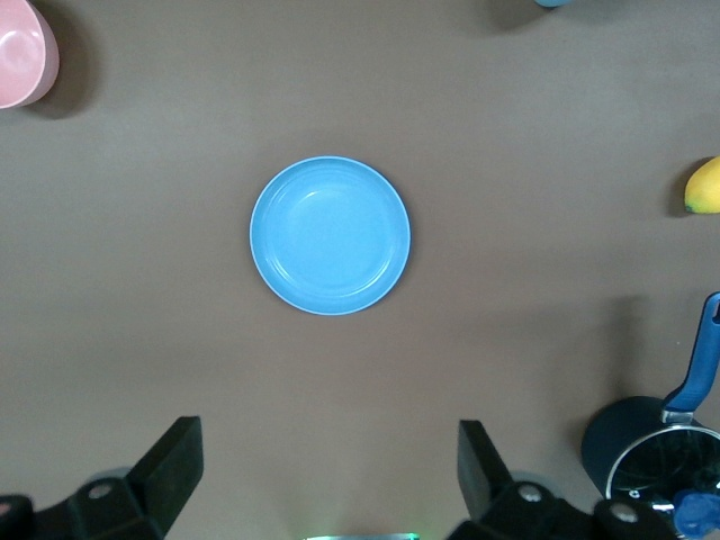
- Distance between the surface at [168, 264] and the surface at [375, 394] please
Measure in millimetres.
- 332 millimetres
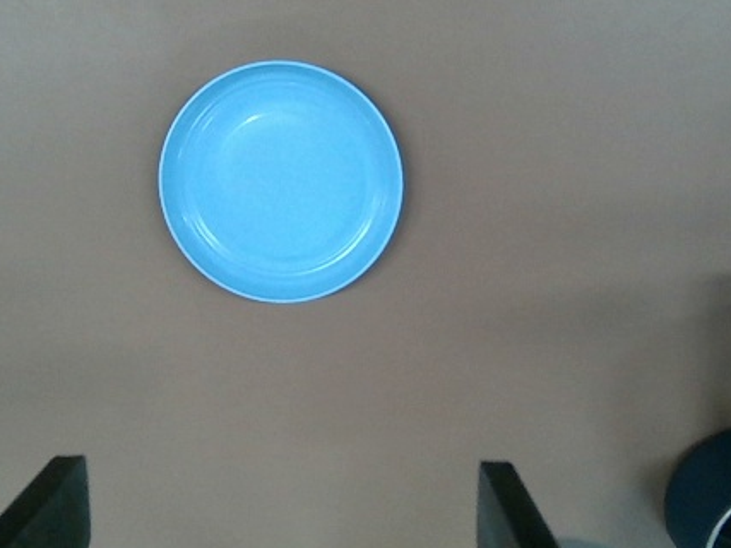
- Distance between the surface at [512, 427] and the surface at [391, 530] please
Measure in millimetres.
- 156 millimetres
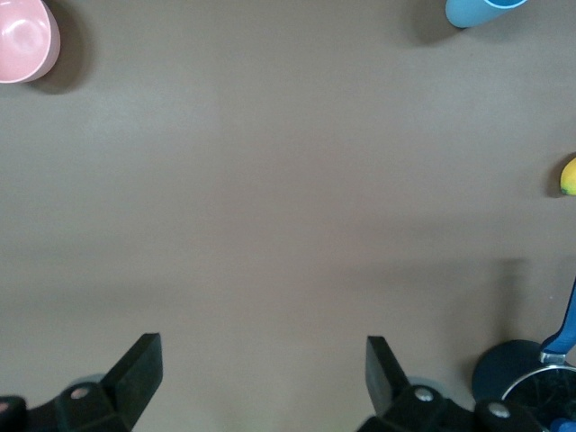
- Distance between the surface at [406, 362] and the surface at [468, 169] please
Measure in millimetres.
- 342 millimetres
